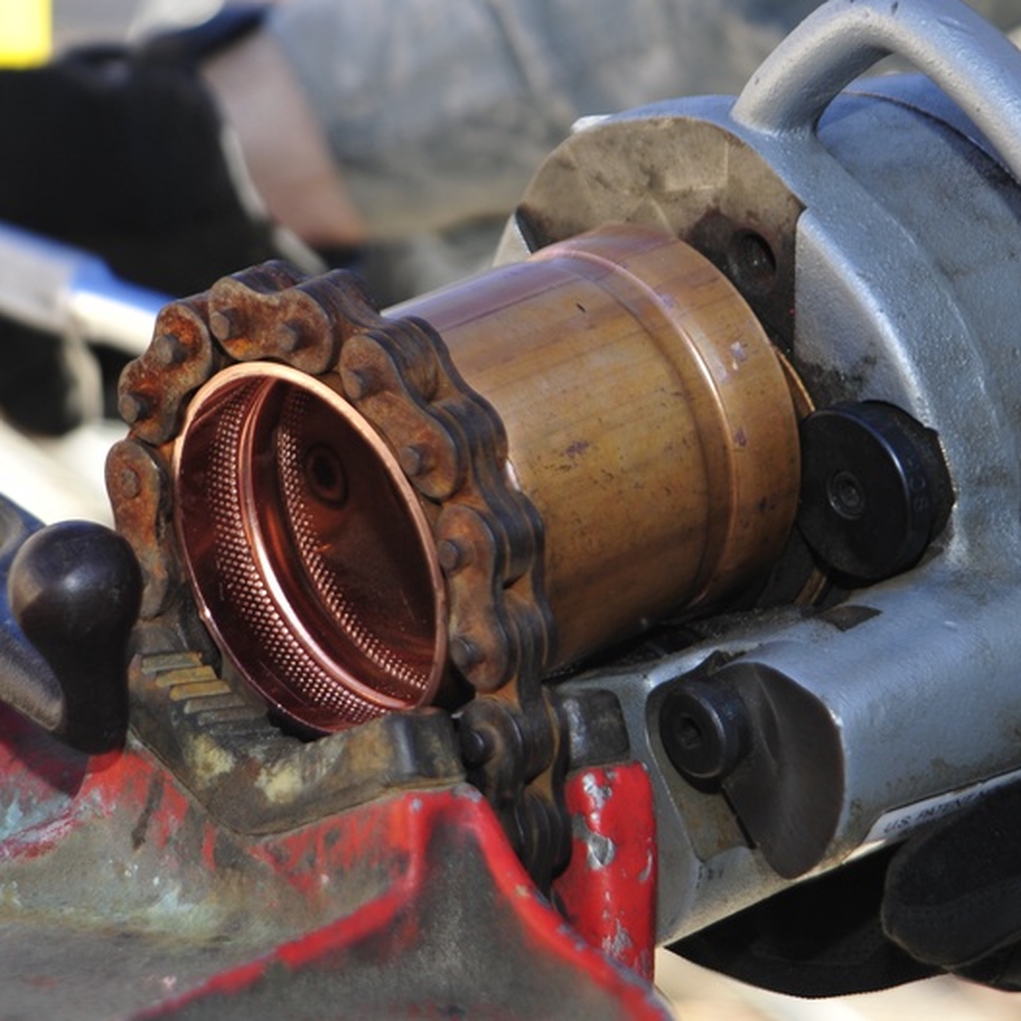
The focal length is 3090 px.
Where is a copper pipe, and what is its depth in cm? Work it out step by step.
Location: (579, 442)
Opposite edges: (197, 587), (782, 367)
Size in pixels = √((782 - 197)² + (587 - 367)²) = 625 px
Real size ≈ 16.7 cm
Depth = focal length × real size / size in pixels = 3090 × 16.7 / 625 = 82.6 cm
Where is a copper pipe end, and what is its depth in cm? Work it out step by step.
Location: (309, 549)
Opposite edges: (228, 367), (383, 711)
Size in pixels = √((383 - 228)² + (711 - 367)²) = 377 px
Real size ≈ 10.3 cm
Depth = focal length × real size / size in pixels = 3090 × 10.3 / 377 = 84.4 cm
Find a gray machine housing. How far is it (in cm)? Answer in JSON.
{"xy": [948, 336], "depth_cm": 83.9}
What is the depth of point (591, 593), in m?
0.80
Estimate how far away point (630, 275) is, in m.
0.84
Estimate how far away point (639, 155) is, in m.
0.87
